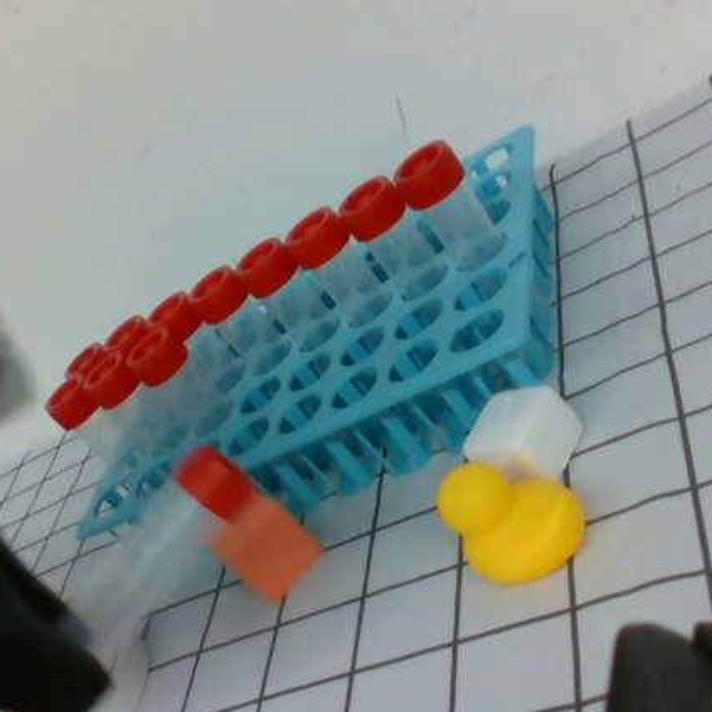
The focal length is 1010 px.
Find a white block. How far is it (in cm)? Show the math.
Location: (519, 431)
Edge pixels: (483, 411), (570, 455)
Apparent size = sqrt((570 - 483)^2 + (455 - 411)^2) = 97 px
Actual size: about 3.7 cm
Distance = focal length * actual size / apparent size = 1010 * 3.7 / 97 = 38.5 cm
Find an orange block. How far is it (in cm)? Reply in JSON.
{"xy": [263, 547], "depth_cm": 44.6}
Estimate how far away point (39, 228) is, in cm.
70.6
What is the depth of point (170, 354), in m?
0.508
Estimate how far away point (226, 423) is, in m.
0.508
